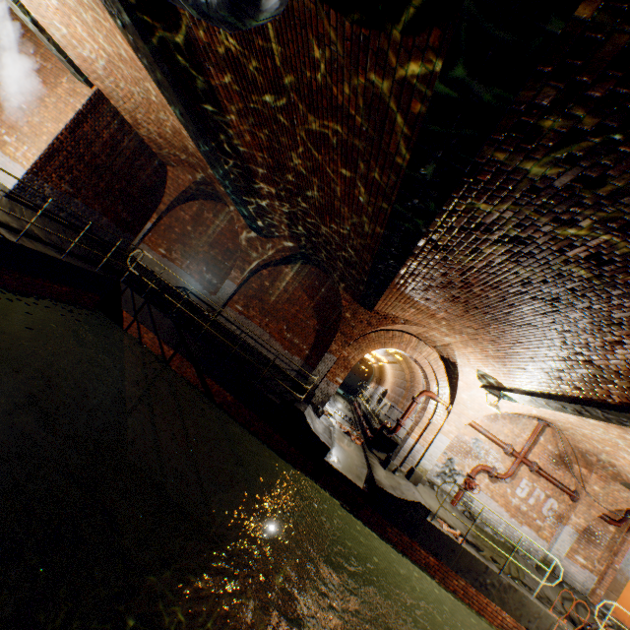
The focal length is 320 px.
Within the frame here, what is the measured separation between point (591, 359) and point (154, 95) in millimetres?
10760

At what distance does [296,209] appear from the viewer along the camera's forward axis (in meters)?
8.29

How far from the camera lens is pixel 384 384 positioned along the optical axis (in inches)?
1063

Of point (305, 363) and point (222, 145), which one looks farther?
point (305, 363)

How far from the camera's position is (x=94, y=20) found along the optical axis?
6.22 metres

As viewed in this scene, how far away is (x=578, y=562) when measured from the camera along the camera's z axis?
10.7 meters

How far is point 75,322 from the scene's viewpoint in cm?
1038

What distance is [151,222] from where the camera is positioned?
13.5m

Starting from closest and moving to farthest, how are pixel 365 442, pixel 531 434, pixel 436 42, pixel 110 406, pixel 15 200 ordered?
pixel 436 42
pixel 15 200
pixel 110 406
pixel 531 434
pixel 365 442

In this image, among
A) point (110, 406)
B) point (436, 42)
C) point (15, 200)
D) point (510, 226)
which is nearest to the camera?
point (436, 42)

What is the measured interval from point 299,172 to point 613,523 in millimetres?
14996

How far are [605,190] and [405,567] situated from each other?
10487mm

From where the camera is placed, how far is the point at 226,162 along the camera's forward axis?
300 inches

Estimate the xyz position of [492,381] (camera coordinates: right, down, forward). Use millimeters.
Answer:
(5486, 2052, 9727)

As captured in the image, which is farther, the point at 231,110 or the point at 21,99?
the point at 21,99

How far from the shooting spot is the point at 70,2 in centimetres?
618

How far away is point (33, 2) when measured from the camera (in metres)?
6.72

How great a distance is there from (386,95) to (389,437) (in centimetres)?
1378

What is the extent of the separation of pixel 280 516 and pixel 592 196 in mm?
10595

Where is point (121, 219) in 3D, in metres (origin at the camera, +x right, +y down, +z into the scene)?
(-7.53, -3.73, 12.26)

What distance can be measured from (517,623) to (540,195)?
11675mm

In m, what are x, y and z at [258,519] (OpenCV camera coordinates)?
(-1.71, 6.18, 9.53)

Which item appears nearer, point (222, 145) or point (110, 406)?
point (222, 145)
